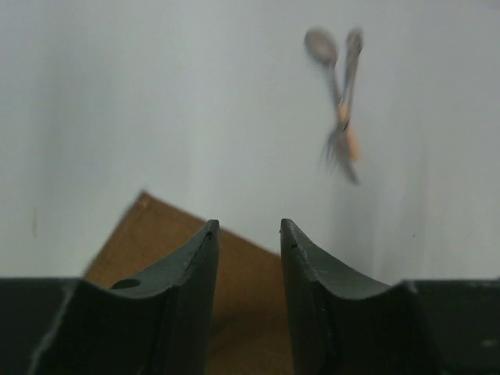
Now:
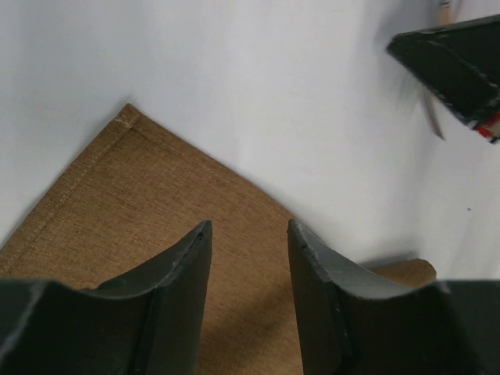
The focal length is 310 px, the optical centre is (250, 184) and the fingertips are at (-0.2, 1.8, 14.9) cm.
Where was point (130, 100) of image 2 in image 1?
[145, 188]
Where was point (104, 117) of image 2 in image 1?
[130, 201]
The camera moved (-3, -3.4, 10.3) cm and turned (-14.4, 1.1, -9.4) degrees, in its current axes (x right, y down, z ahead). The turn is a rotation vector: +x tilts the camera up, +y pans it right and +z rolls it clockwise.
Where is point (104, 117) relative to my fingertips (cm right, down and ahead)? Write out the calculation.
In image 1: (130, 201)
Lens distortion: small
Corrected for the turn = (130, 201) rotated by (14.4, -1.1, 9.4) degrees = (125, 101)
Shift in x = 125 - 104 = 21 px
Pixels from centre = 125 - 250 = -125 px
Depth = (focal length · move right - pixels from centre · move ahead) / shift = (310 · (-3) - (-125) · 10.3) / 21 = (-930 - (-1287.5)) / 21 = 357.5 / 21 = 17.0 cm
Right of the camera = (x - centre x) · depth / focal length = (104 - 250) · 17.0 / 310 = -8.0 cm
Down from the camera = (y - centre y) · depth / focal length = (117 - 184) · 17.0 / 310 = -3.7 cm
Offset = (right, down, depth) - fingertips = (-8.0, -3.7, 17.0) - (-0.2, 1.8, 14.9) = (-7.8, -5.5, 2.1) cm
Would the fingertips close on that exact spot? no
